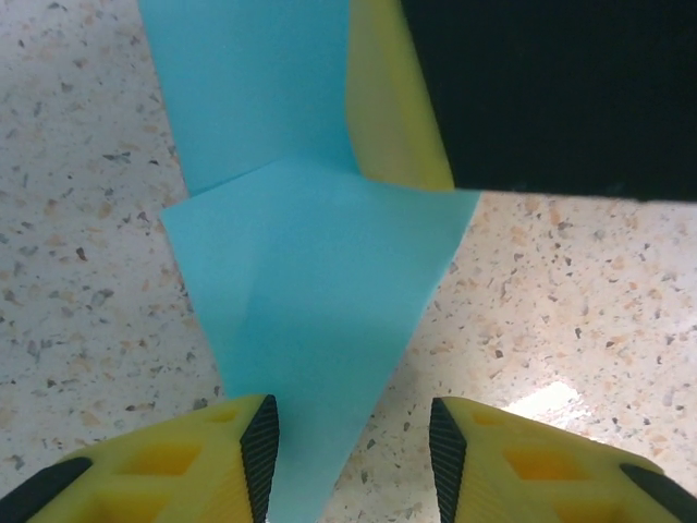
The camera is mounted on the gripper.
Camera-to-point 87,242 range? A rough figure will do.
0.11m.
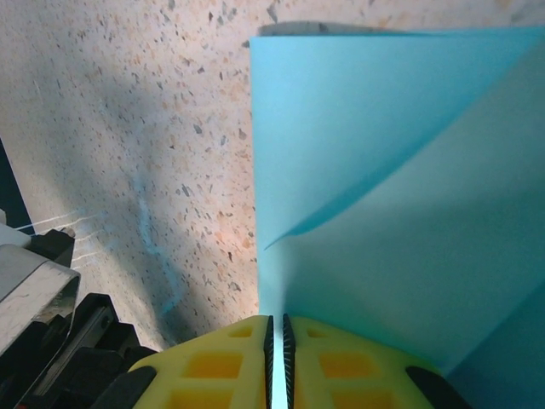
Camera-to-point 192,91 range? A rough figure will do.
0.10m.
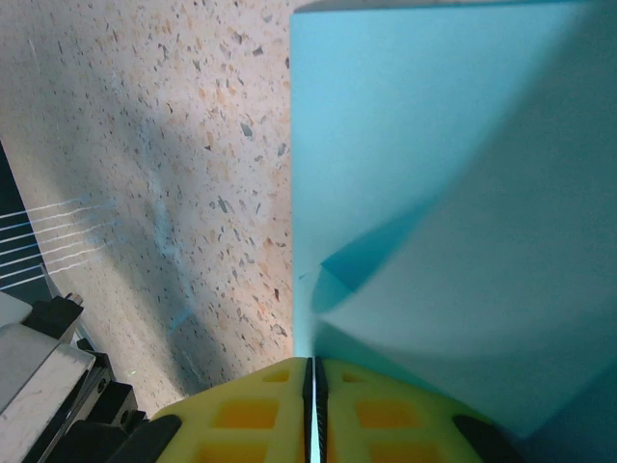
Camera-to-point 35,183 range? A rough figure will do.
0.37m.
